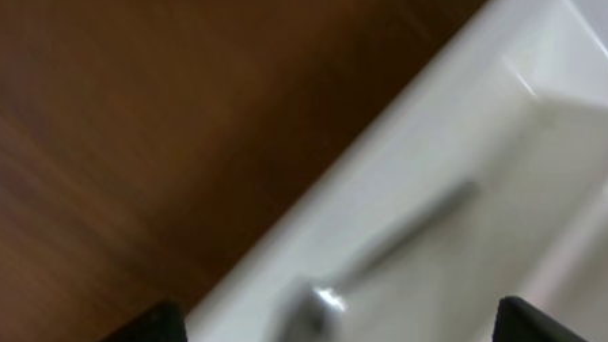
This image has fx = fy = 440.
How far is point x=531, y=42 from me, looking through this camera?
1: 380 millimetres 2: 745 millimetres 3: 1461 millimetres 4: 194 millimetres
4
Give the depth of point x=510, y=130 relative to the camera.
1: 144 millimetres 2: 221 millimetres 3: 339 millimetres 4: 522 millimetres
2
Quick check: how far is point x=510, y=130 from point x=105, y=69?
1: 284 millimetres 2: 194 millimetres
2
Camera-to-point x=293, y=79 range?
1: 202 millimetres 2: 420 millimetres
1
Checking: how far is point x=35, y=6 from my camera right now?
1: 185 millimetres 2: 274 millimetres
1
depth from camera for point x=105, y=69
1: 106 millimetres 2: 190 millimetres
2
